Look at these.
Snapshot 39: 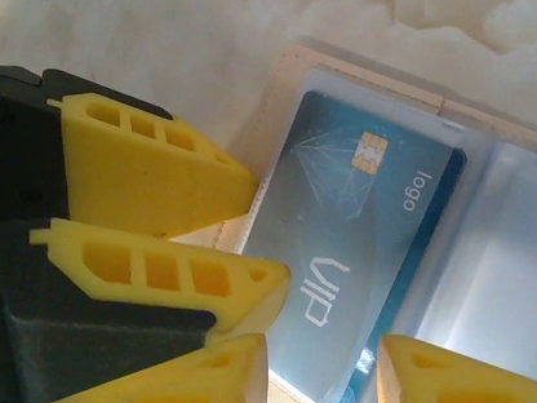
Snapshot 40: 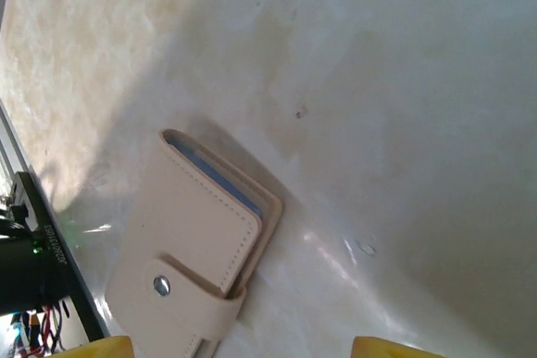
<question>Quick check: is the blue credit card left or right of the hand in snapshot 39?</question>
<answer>Right.</answer>
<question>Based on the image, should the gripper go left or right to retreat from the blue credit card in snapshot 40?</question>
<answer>Right.</answer>
